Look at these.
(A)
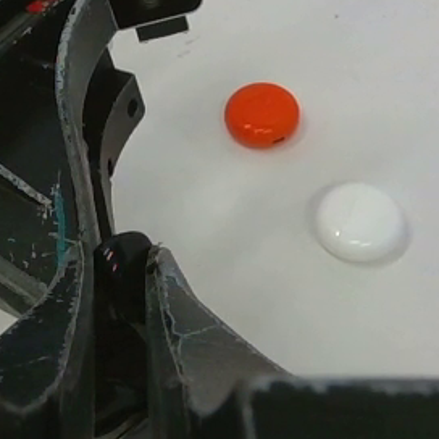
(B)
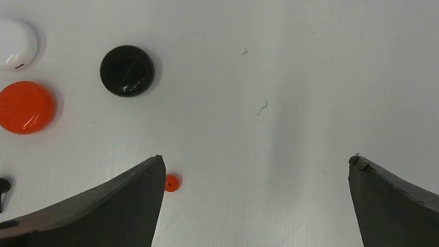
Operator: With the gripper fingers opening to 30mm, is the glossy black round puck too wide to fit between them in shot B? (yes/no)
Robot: yes
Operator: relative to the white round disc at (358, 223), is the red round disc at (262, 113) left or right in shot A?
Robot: left
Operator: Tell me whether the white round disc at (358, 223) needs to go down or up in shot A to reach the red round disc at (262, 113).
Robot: up
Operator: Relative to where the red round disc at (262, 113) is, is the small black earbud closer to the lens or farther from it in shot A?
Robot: closer
